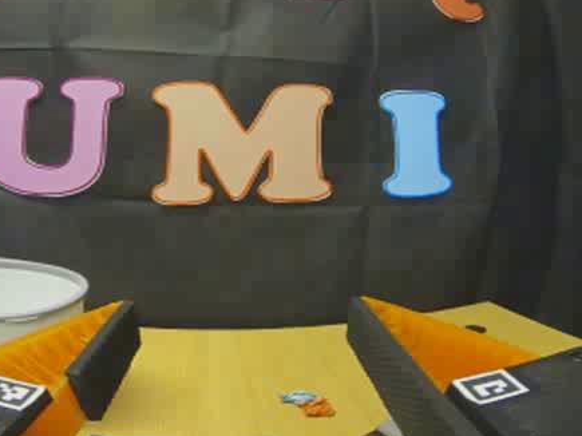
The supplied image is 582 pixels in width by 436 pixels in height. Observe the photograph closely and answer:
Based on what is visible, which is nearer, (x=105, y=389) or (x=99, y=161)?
(x=105, y=389)

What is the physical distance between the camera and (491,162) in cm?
97.2

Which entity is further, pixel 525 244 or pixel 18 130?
pixel 525 244

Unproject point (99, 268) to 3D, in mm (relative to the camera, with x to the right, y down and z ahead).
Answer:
(-395, 135, 827)

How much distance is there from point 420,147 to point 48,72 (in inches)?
32.78

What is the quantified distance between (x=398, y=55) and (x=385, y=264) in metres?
0.542

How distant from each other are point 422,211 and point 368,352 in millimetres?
867

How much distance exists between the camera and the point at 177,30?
29.11 inches

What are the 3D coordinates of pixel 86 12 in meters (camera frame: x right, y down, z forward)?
(-0.415, -0.461, 0.689)

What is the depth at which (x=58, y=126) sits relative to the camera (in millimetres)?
733

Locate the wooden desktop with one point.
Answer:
(214, 385)

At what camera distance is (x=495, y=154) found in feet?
3.178

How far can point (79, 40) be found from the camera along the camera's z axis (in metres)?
0.702

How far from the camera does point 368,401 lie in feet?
2.057

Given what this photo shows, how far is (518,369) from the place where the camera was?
0.084 metres

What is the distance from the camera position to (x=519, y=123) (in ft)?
3.170

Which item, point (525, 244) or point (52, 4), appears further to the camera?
point (525, 244)

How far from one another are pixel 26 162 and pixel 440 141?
0.916 m
